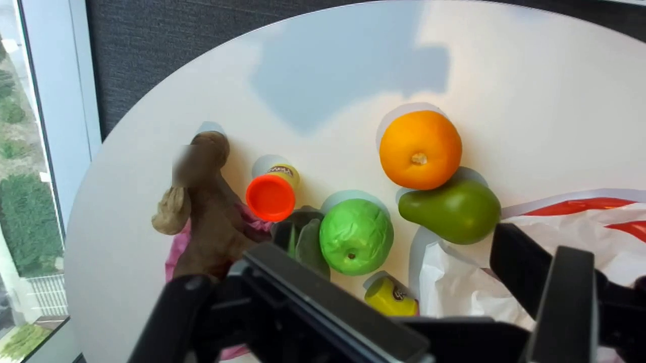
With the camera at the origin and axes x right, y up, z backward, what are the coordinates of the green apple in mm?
(31, -53, -365)
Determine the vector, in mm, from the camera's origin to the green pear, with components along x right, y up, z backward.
(126, -28, -350)
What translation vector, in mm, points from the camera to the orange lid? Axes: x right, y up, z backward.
(-55, -15, -384)
